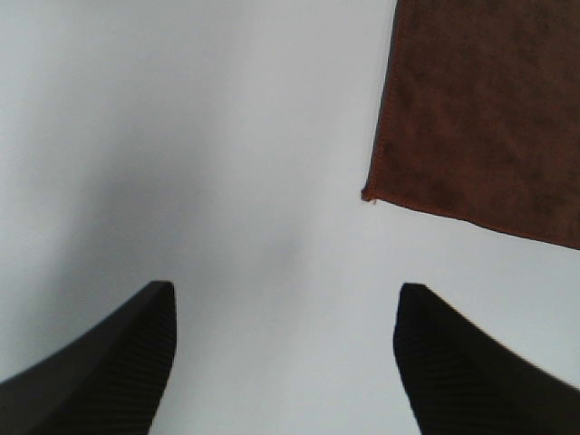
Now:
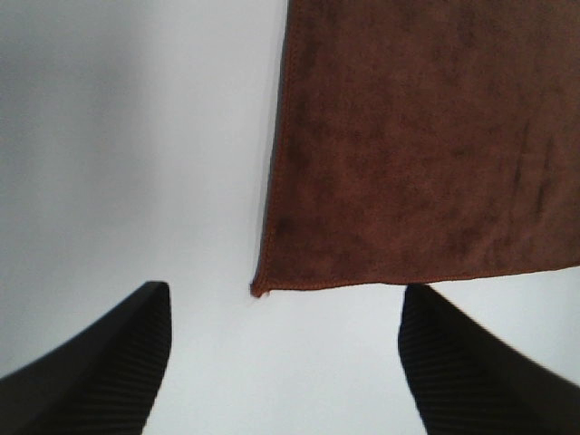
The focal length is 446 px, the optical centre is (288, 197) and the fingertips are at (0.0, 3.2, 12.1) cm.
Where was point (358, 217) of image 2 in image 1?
[451, 155]
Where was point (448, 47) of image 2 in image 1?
[526, 32]
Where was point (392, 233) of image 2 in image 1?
[481, 178]
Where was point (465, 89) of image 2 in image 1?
[543, 69]
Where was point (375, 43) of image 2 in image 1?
[465, 19]
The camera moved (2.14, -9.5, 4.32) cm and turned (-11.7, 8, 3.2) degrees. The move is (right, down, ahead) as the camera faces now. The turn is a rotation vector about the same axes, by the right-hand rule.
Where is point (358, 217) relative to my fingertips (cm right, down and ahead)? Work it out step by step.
Match in image 1: (451, 155)
Lens distortion: small
With the camera's turn undone = (451, 155) rotated by (11.7, -8, -3.2) degrees = (383, 56)
Parallax in y = 56 - 217 = -161 px
Pixels from centre = 56 - 197 = -141 px
Depth = (focal length · move down - pixels from centre · move ahead) / parallax = (446 · (-9.5) - (-141) · 4.32) / (-161) = (-4237 - (-609.12)) / (-161) = -3627.88 / (-161) = 22.5 cm
Right of the camera = (x - centre x) · depth / focal length = (358 - 288) · 22.5 / 446 = 3.5 cm
Down from the camera = (y - centre y) · depth / focal length = (217 - 197) · 22.5 / 446 = 1.0 cm
Offset = (right, down, depth) - fingertips = (3.5, 1.0, 22.5) - (0.0, 3.2, 12.1) = (3.5, -2.2, 10.4) cm
Between the fingers? no
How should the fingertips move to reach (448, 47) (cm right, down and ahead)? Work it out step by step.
Match in image 1: (526, 32)
Lens distortion: small
With the camera's turn undone = (526, 32) rotated by (11.7, -8, -3.2) degrees = (459, -79)
Parallax in y = -79 - 47 = -126 px
Pixels from centre = -79 - 197 = -276 px
Depth = (focal length · move down - pixels from centre · move ahead) / parallax = (446 · (-9.5) - (-276) · 4.32) / (-126) = (-4237 - (-1192.32)) / (-126) = -3044.68 / (-126) = 24.2 cm
Right of the camera = (x - centre x) · depth / focal length = (448 - 288) · 24.2 / 446 = 8.7 cm
Down from the camera = (y - centre y) · depth / focal length = (47 - 197) · 24.2 / 446 = -8.1 cm
Offset = (right, down, depth) - fingertips = (8.7, -8.1, 24.2) - (0.0, 3.2, 12.1) = (8.7, -11.3, 12.1) cm
Between the fingers? no
